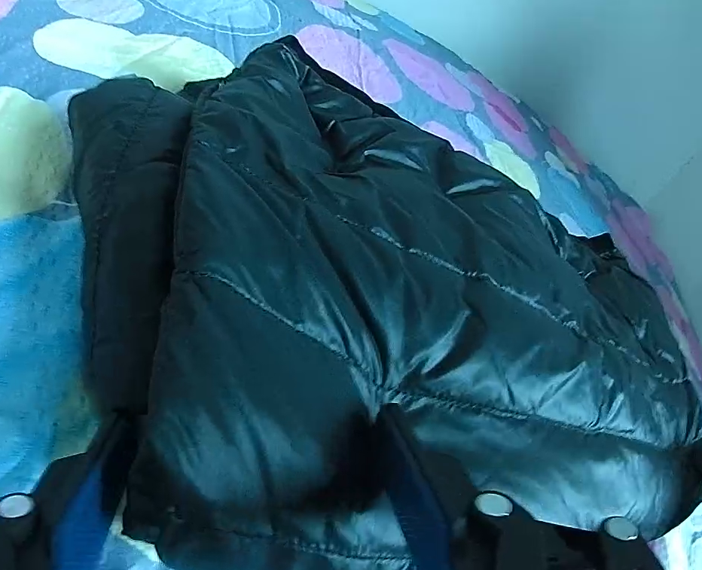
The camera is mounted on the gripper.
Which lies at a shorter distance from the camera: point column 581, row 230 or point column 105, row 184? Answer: Point column 105, row 184.
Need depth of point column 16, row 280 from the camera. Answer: Around 132 mm.
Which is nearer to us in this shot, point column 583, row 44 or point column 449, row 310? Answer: Point column 449, row 310.
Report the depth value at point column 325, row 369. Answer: Around 114 mm.
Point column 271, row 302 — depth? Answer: Around 112 mm.
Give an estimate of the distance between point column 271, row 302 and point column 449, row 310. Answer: Around 56 mm.
